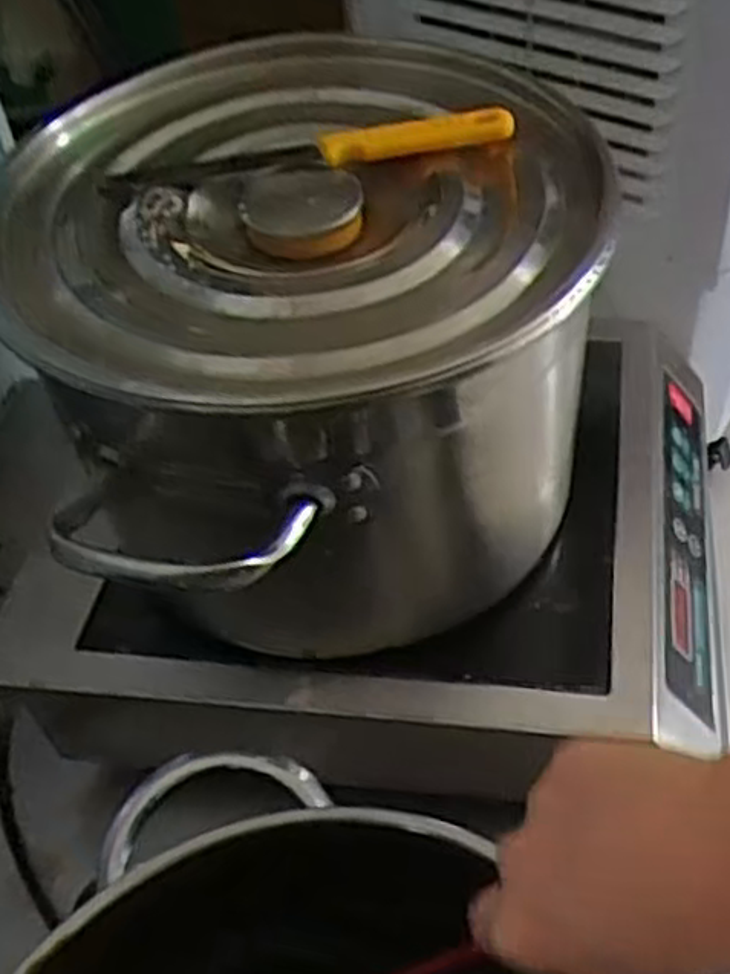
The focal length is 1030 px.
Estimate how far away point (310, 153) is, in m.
0.527
